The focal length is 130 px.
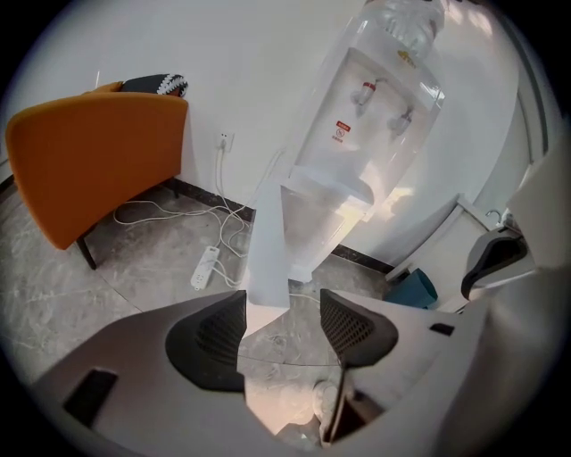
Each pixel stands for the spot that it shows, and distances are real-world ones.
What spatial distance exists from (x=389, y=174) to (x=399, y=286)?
29.35 inches

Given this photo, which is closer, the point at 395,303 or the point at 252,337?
the point at 252,337

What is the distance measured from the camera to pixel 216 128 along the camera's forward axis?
0.485 metres

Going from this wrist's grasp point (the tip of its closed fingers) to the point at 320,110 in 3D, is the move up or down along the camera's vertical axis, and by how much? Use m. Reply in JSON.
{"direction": "up", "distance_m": 0.290}

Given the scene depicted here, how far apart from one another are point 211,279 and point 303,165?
49.7cm

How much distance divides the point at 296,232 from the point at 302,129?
40.6 centimetres

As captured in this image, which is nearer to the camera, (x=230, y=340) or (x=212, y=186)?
(x=230, y=340)

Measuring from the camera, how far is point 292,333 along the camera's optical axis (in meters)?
0.420

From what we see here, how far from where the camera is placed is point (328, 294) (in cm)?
8.4

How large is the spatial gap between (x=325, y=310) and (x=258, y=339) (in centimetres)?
43.3

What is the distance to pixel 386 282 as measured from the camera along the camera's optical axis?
857mm

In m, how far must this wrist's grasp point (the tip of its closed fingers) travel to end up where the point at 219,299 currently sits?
0.062

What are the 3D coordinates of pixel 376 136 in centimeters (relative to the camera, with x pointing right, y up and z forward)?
(21.8, 22.0, 25.0)

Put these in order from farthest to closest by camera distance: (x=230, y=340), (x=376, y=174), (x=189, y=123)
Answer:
(x=189, y=123)
(x=376, y=174)
(x=230, y=340)

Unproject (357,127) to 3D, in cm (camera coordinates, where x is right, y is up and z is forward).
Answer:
(16.6, 23.1, 24.6)

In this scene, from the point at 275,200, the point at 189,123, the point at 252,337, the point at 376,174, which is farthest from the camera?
the point at 189,123

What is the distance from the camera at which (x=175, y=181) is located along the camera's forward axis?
2.143ft

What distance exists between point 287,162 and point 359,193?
0.695 ft

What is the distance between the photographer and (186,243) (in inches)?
20.45

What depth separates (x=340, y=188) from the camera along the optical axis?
303mm

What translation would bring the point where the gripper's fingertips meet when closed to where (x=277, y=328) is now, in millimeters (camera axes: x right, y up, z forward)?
(-32, -308, 307)

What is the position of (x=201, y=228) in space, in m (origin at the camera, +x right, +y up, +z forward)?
(-0.414, -0.001, 0.610)

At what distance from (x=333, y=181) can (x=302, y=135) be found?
5.24 inches

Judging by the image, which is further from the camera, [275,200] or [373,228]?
[373,228]

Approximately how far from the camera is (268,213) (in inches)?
8.09

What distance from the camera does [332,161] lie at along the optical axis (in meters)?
0.298

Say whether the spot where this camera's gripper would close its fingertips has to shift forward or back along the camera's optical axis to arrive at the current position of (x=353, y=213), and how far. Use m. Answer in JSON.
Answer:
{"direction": "forward", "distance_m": 0.237}
